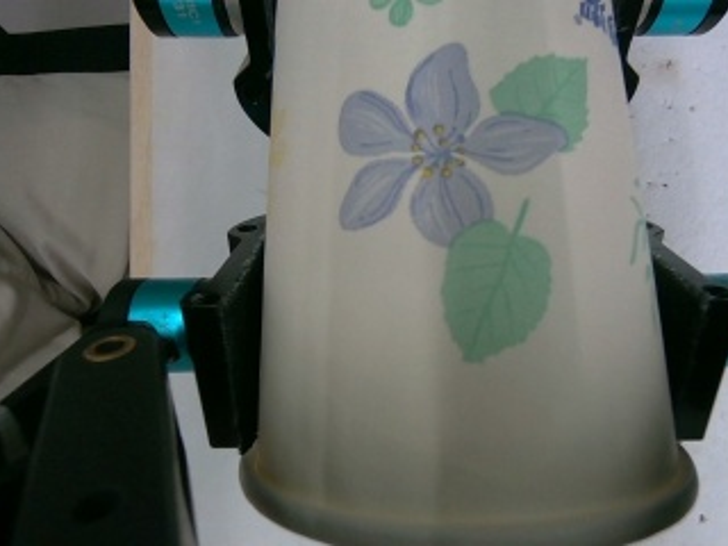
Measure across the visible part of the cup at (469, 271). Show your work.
Physical size: about 4.9 cm
Endpoints: (267, 271), (649, 271)
Apparent size = 649 - 267 = 382 px
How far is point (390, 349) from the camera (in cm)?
5.5
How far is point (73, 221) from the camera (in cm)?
34.8
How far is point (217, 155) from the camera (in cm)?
19.7
